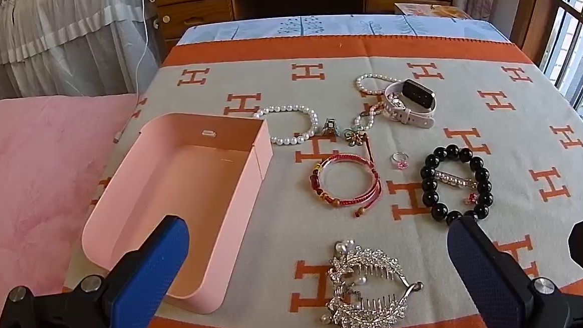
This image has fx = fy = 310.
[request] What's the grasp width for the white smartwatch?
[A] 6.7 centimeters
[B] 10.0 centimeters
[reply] [A]
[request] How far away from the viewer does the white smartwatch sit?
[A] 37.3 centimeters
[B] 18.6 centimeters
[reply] [A]
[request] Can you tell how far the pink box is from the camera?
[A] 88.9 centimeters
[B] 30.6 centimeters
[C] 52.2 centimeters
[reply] [B]
